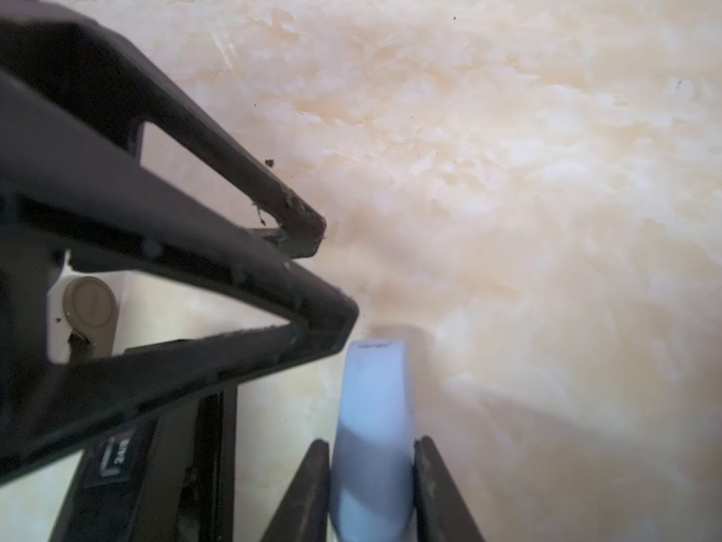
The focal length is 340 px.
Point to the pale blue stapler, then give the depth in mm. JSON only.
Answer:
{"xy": [375, 382], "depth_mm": 108}

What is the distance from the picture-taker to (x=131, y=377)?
0.069 metres

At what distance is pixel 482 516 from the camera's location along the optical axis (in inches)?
4.42

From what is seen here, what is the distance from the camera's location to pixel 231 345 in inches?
3.01

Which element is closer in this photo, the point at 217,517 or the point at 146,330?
the point at 217,517

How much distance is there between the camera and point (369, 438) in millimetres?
96

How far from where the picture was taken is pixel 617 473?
111 mm

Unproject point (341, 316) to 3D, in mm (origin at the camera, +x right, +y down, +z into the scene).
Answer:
(-5, 10, 80)

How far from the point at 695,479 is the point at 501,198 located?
4.67 inches

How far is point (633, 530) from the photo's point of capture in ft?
0.342

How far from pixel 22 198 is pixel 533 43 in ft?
0.831

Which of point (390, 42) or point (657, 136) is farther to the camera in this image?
point (390, 42)

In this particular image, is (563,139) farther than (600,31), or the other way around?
(600,31)

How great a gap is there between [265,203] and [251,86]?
15.9cm

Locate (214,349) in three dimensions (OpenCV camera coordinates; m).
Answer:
(-0.032, 0.016, 0.075)

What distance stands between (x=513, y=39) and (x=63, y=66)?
9.06 inches

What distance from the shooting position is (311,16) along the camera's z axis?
25.4 centimetres

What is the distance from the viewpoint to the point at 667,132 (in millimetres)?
162
